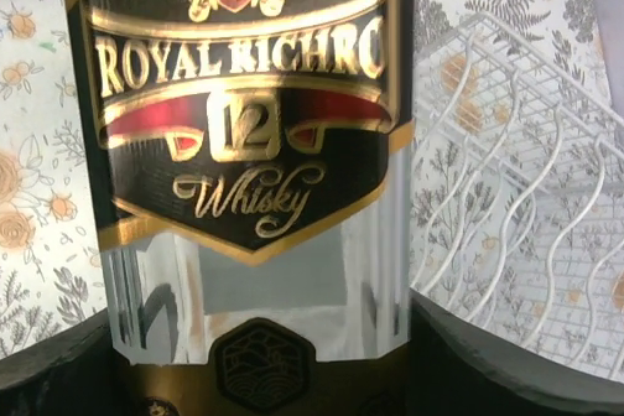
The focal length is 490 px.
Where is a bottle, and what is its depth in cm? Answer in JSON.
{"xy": [242, 57], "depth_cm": 8.3}
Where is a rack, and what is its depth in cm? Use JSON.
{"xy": [539, 234], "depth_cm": 48.1}
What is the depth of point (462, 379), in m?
0.089
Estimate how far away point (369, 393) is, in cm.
9.4
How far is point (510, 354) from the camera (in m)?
0.089
